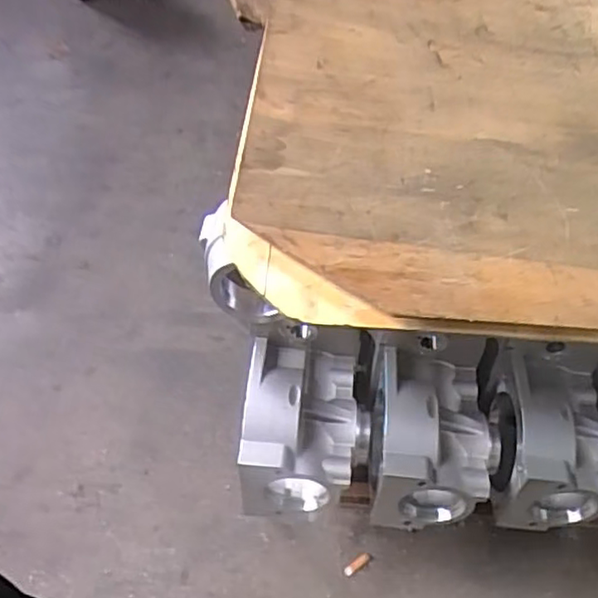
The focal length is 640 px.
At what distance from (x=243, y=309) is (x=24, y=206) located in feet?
2.775

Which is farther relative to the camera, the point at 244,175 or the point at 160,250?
the point at 160,250

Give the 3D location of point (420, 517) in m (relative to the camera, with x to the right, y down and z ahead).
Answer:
(0.147, 0.262, 0.767)

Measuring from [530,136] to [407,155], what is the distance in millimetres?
165

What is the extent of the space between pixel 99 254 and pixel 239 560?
70.1cm

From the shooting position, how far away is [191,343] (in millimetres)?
1179

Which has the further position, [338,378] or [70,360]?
[70,360]

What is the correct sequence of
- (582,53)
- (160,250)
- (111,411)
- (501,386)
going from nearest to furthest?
(501,386)
(582,53)
(111,411)
(160,250)

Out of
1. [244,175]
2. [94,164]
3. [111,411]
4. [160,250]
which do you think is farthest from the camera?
[94,164]

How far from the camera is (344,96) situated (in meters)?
0.826

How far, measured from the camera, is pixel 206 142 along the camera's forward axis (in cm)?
155.1

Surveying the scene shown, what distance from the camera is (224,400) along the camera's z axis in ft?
3.652

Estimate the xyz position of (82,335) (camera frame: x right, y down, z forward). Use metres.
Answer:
(-0.395, 0.067, 1.203)

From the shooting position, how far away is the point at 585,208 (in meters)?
0.704

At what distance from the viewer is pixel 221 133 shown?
5.004 ft

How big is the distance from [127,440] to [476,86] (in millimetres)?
756

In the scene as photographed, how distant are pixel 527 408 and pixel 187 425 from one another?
578 millimetres

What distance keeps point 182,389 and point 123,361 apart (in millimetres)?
124

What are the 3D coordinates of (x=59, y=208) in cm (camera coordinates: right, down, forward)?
(-51.4, -19.5, 141.4)

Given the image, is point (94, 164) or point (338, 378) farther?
point (94, 164)

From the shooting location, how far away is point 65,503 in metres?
0.965

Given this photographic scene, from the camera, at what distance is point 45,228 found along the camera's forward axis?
1377 millimetres

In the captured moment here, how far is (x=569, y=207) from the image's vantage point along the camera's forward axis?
27.62 inches
